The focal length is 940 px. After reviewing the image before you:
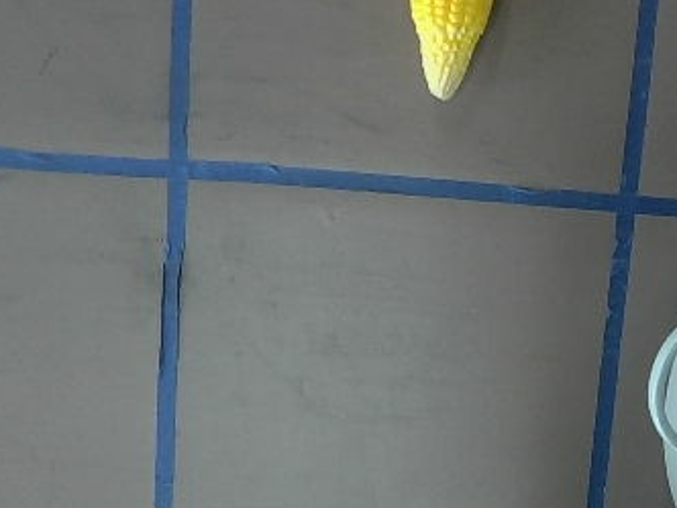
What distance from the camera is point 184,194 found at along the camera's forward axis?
52.0 cm

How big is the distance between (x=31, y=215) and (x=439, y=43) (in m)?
0.236

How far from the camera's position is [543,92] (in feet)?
1.610

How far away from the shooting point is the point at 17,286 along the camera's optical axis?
537 mm

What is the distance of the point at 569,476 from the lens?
1.669 ft

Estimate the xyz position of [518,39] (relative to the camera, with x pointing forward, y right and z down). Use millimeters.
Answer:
(490, 94, -112)

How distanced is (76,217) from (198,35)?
0.383 feet

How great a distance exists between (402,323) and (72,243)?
18.2cm

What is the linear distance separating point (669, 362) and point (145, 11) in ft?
1.051

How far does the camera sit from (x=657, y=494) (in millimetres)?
503

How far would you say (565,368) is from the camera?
50.3 cm

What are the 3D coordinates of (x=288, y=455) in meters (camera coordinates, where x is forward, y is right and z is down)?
(0.528, -0.027, 0.112)

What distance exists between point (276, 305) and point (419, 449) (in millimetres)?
112

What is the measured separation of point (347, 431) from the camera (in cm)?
52.2

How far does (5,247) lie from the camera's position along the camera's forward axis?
53.6 centimetres

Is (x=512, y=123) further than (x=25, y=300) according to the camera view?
No

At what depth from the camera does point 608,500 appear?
1.664ft

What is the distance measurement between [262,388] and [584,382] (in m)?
0.177

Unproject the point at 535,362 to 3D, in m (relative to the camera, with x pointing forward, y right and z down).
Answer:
(0.505, 0.107, 0.059)

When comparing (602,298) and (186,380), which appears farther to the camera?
(186,380)
